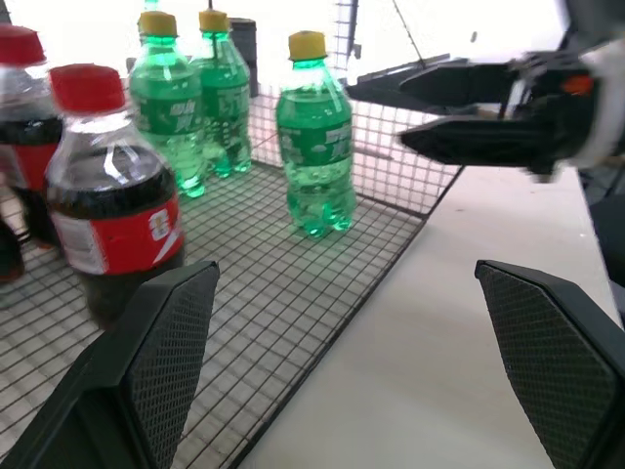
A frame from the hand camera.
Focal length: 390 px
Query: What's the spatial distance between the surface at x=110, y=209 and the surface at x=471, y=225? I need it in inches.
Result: 12.8
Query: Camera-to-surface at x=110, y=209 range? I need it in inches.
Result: 7.4
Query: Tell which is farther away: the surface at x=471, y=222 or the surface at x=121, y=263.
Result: surface at x=471, y=222
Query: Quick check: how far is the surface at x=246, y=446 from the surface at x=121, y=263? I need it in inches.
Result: 4.5
